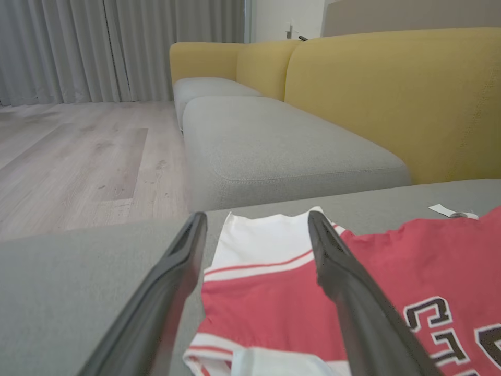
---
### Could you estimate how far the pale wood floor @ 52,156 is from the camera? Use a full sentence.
Along the camera's viewing axis, the pale wood floor @ 52,156 is 1514 mm out.

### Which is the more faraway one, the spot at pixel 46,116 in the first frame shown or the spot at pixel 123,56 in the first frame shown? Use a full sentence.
Of the spot at pixel 46,116 in the first frame shown and the spot at pixel 123,56 in the first frame shown, the more remote from the camera is the spot at pixel 123,56 in the first frame shown.

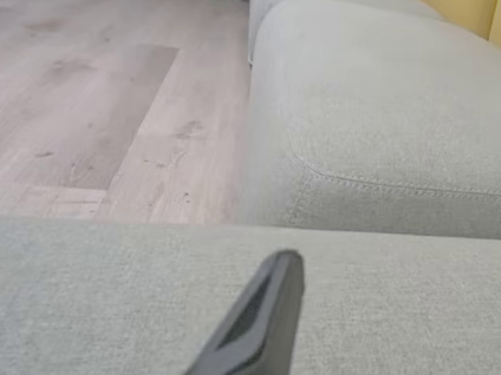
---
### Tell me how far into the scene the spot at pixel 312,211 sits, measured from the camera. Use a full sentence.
The estimated depth of the spot at pixel 312,211 from the camera is 548 mm.

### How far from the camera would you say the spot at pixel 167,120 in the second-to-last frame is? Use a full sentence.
From the lens, the spot at pixel 167,120 in the second-to-last frame is about 2359 mm away.

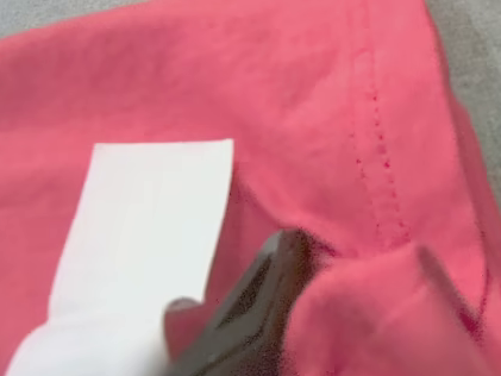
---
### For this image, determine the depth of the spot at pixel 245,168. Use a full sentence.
The distance from the camera to the spot at pixel 245,168 is 115 mm.

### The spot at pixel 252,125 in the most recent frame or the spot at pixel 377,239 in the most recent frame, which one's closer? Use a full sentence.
From the camera's viewpoint, the closer of the spot at pixel 377,239 in the most recent frame and the spot at pixel 252,125 in the most recent frame is the spot at pixel 377,239 in the most recent frame.

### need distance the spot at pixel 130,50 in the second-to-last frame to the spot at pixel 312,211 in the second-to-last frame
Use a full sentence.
The spot at pixel 312,211 in the second-to-last frame lies at a distance from the spot at pixel 130,50 in the second-to-last frame of about 1756 mm.

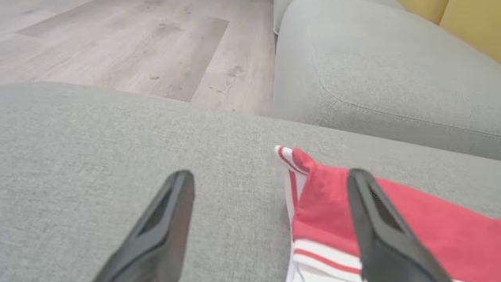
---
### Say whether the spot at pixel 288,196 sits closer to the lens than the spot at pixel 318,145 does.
yep

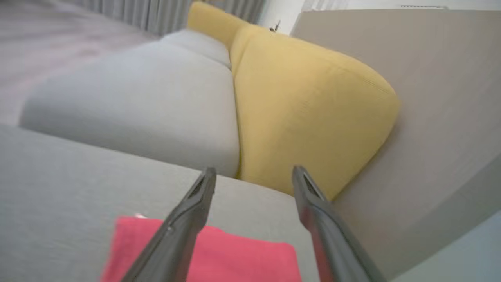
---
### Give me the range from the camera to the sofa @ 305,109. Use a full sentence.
From the viewpoint of this photo, the sofa @ 305,109 is 445 mm away.

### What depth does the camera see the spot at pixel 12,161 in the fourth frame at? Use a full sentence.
The spot at pixel 12,161 in the fourth frame sits 255 mm from the camera.

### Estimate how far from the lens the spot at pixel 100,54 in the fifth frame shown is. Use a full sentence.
The estimated depth of the spot at pixel 100,54 in the fifth frame shown from the camera is 1542 mm.

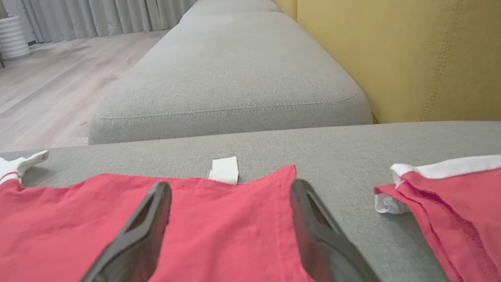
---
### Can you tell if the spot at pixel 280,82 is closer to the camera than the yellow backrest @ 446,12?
nope

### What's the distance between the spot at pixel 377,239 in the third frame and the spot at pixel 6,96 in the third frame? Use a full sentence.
The estimated distance from the spot at pixel 6,96 in the third frame to the spot at pixel 377,239 in the third frame is 89 mm.

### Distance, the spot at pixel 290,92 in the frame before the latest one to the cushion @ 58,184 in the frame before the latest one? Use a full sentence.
As the crow flies, the spot at pixel 290,92 in the frame before the latest one to the cushion @ 58,184 in the frame before the latest one is 464 mm.

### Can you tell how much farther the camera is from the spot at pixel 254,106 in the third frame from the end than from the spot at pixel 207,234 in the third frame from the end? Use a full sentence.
From the camera, the spot at pixel 254,106 in the third frame from the end is more distant than the spot at pixel 207,234 in the third frame from the end by 1084 mm.

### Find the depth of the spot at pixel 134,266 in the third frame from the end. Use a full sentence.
The camera is separated from the spot at pixel 134,266 in the third frame from the end by 75 mm.

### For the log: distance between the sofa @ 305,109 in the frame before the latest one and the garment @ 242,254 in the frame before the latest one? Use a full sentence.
Measured in 3D, the distance from the sofa @ 305,109 in the frame before the latest one to the garment @ 242,254 in the frame before the latest one is 344 mm.

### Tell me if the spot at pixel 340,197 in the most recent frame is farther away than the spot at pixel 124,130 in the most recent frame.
nope

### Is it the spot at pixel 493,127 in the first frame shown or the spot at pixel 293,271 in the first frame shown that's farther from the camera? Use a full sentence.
Depth comparison of the spot at pixel 493,127 in the first frame shown and the spot at pixel 293,271 in the first frame shown: the farther is the spot at pixel 493,127 in the first frame shown.

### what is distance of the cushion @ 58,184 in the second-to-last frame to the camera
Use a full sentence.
Along the camera's viewing axis, the cushion @ 58,184 in the second-to-last frame is 250 mm out.

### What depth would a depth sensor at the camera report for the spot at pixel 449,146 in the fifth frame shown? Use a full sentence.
From the lens, the spot at pixel 449,146 in the fifth frame shown is about 406 mm away.

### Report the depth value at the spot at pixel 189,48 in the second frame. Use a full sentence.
The range from the camera to the spot at pixel 189,48 in the second frame is 2282 mm.

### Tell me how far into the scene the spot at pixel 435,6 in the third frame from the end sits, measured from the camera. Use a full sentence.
In camera coordinates, the spot at pixel 435,6 in the third frame from the end has a depth of 1536 mm.

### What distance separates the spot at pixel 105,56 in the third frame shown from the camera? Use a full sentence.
The range from the camera to the spot at pixel 105,56 in the third frame shown is 136 mm.

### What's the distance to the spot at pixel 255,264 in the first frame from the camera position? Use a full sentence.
The camera depth at the spot at pixel 255,264 in the first frame is 253 mm.

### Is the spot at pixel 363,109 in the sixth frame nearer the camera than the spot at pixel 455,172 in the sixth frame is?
nope

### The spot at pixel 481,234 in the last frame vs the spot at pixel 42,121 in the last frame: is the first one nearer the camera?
yep

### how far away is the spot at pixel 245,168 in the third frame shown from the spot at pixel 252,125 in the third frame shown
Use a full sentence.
The spot at pixel 252,125 in the third frame shown and the spot at pixel 245,168 in the third frame shown are 9 mm apart.

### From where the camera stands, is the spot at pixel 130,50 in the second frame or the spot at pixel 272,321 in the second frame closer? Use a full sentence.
Of the spot at pixel 272,321 in the second frame and the spot at pixel 130,50 in the second frame, the one nearer the lens is the spot at pixel 272,321 in the second frame.

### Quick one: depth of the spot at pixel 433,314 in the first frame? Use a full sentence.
From the lens, the spot at pixel 433,314 in the first frame is about 200 mm away.

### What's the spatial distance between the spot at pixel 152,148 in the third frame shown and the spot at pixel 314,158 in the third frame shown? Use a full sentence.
The distance separating the spot at pixel 152,148 in the third frame shown and the spot at pixel 314,158 in the third frame shown is roughly 35 mm.

